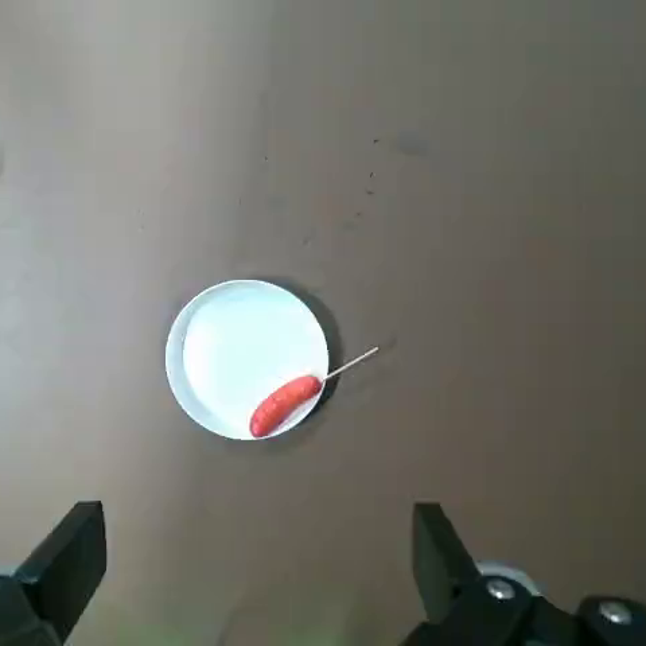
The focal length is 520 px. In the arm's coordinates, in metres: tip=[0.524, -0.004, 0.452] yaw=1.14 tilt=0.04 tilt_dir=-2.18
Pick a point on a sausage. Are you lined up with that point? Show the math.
Sausage: pixel (294, 393)
Going straight down, the gripper lands at: (299, 331)
Error right in the picture ≈ -0.007 m
Error up in the picture ≈ -0.067 m
Picture right, in the arm's axes = (cos(yaw), sin(yaw)) = (cos(1.14), sin(1.14)) = (0.418, 0.909)
Picture up, in the arm's axes = (-sin(yaw), cos(yaw)) = (-0.909, 0.418)
Move = error right × picture right + error up × picture up = -0.007 × (0.418, 0.909) + (-0.067) × (-0.909, 0.418) = (0.058, -0.034) m
New position = tip + move = (0.524, -0.004) + (0.058, -0.034) = (0.582, -0.038) m
Length of the move = √(0.058² + (-0.034)²) = 0.067 m
Lined up (within 0.02 m)? 0.067 ≥ 0.02, so no
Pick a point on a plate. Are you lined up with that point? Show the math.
Plate: pixel (245, 337)
Going straight down, the gripper lands at: (299, 331)
Error right in the picture ≈ -0.062 m
Error up in the picture ≈ -0.006 m
Picture right, in the arm's axes = (cos(yaw), sin(yaw)) = (cos(1.14), sin(1.14)) = (0.418, 0.909)
Picture up, in the arm's axes = (-sin(yaw), cos(yaw)) = (-0.909, 0.418)
Move = error right × picture right + error up × picture up = -0.062 × (0.418, 0.909) + (-0.006) × (-0.909, 0.418) = (-0.020, -0.059) m
New position = tip + move = (0.524, -0.004) + (-0.020, -0.059) = (0.504, -0.063) m
Length of the move = √((-0.020)² + (-0.059)²) = 0.062 m
Lined up (within 0.02 m)? 0.062 ≥ 0.02, so no
